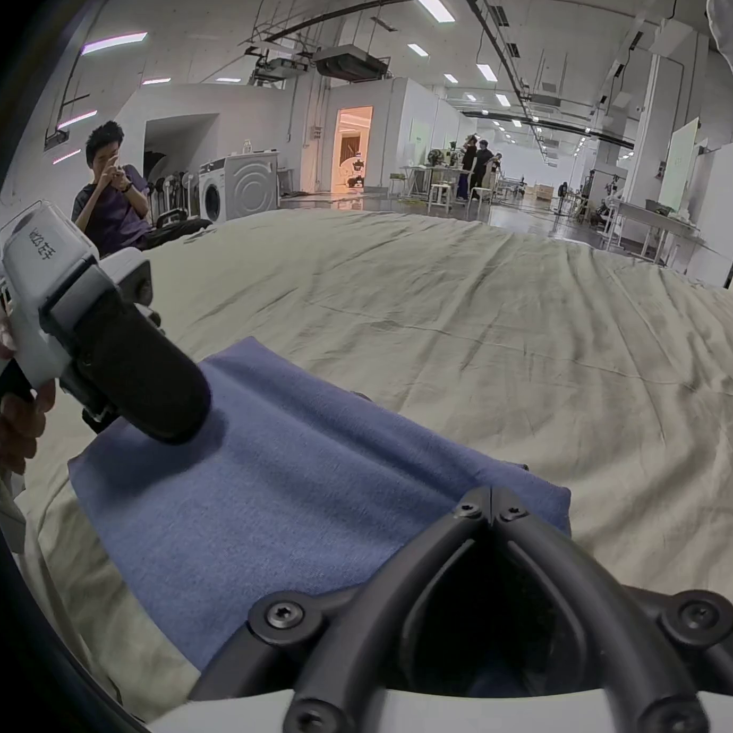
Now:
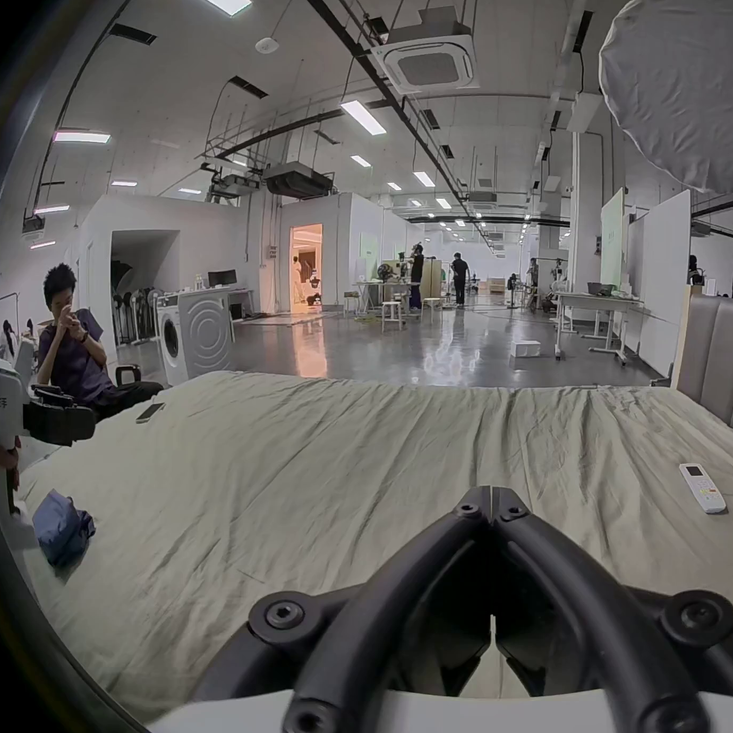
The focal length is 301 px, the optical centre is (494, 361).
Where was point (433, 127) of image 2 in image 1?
[503, 23]
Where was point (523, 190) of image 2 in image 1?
[589, 103]
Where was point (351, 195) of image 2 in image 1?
[407, 80]
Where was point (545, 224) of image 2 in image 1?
[605, 141]
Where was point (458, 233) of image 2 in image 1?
[511, 135]
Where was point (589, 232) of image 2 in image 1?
[654, 156]
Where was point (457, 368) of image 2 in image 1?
hidden
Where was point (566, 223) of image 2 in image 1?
[628, 143]
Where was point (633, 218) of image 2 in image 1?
[703, 150]
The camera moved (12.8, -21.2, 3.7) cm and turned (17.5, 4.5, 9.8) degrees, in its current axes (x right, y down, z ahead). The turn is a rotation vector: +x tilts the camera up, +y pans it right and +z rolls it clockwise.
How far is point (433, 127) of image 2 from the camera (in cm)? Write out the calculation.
In image 1: (503, 23)
Lens distortion: too large to triangulate
Depth ≈ 562.6 cm
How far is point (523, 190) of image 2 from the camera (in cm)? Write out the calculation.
In image 1: (589, 103)
Lens distortion: too large to triangulate
Depth ≈ 693.8 cm
